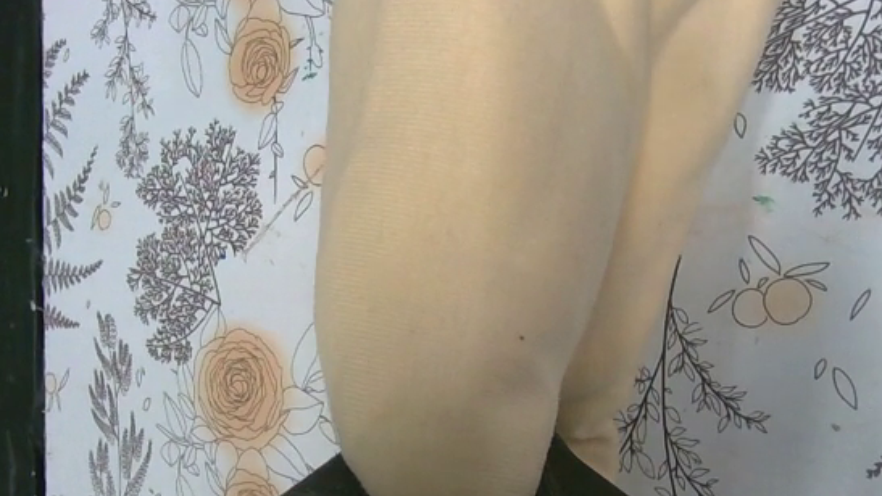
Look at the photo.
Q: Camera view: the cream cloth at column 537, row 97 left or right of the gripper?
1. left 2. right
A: 2
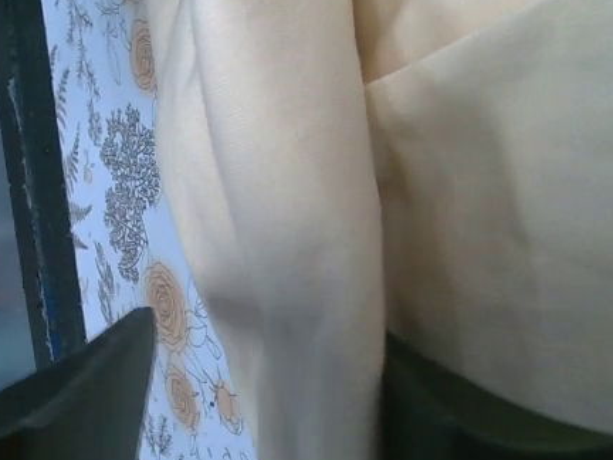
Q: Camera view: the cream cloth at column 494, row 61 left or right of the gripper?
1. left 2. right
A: 2
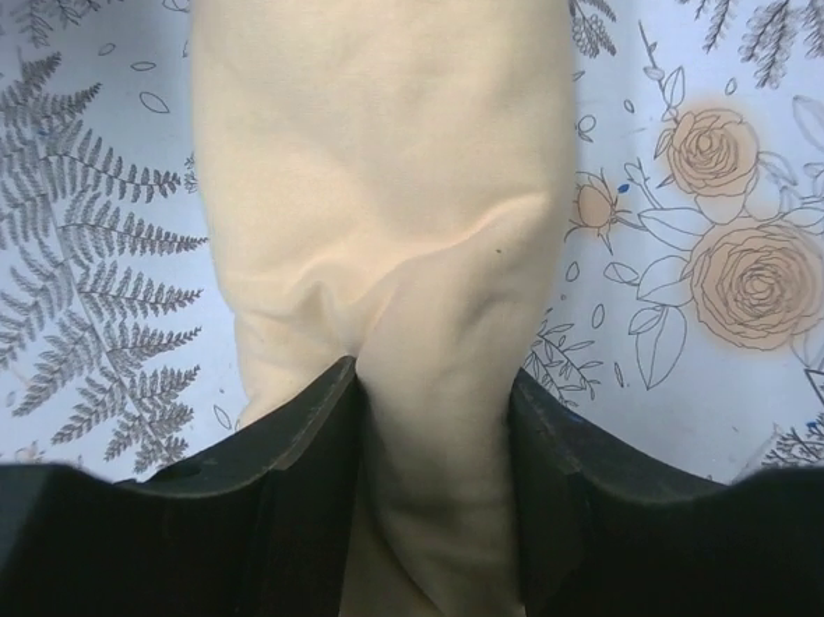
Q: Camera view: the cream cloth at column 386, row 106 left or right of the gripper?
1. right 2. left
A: 2
